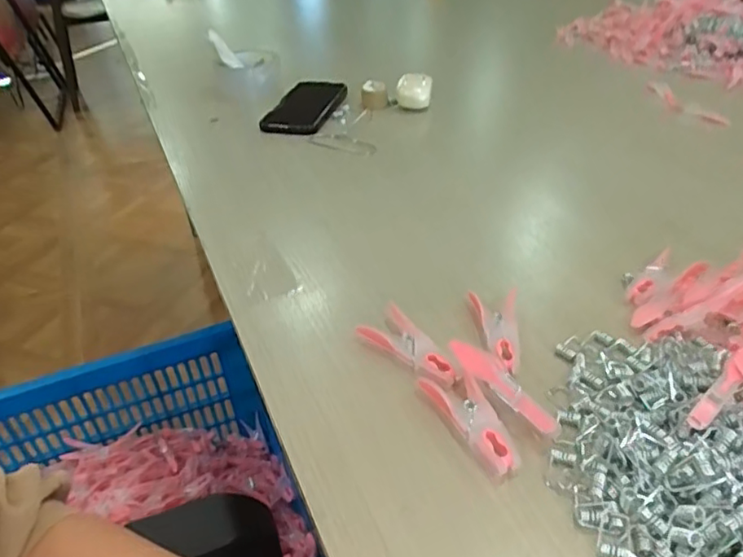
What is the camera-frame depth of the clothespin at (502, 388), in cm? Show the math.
Edge pixels: (450, 341), (558, 428)
Real size across the line of sight ≈ 8.4 cm
Size in pixels = √((558 − 450)² + (428 − 341)²) = 139 px
Focal length ≈ 590 px
Depth = focal length × real size / size in pixels = 590 × 8.4 / 139 = 35.7 cm
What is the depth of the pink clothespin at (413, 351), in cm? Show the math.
Edge pixels: (387, 309), (458, 379)
Real size across the line of sight ≈ 6.5 cm
Size in pixels = √((458 − 387)² + (379 − 309)²) = 100 px
Depth = focal length × real size / size in pixels = 590 × 6.5 / 100 = 38.4 cm
